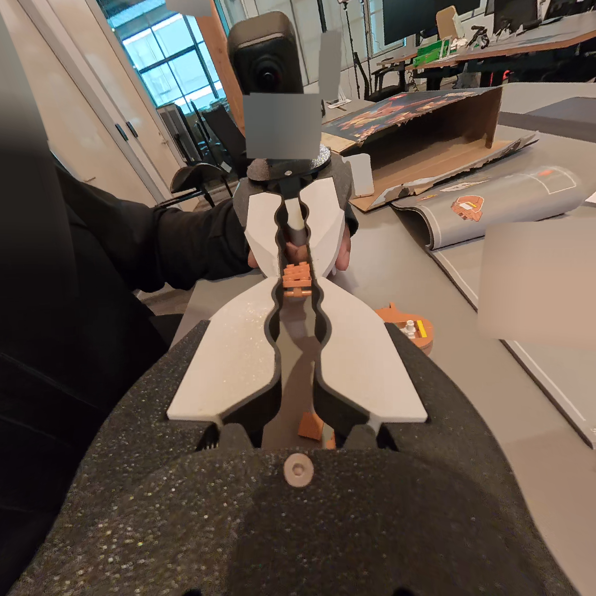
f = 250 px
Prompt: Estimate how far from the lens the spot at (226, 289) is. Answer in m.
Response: around 0.338m

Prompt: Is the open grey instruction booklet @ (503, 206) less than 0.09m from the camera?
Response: no

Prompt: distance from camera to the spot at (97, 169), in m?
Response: around 2.289m

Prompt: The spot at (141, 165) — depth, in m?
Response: around 2.791m

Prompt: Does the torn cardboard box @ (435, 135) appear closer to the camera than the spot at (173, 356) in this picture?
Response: no

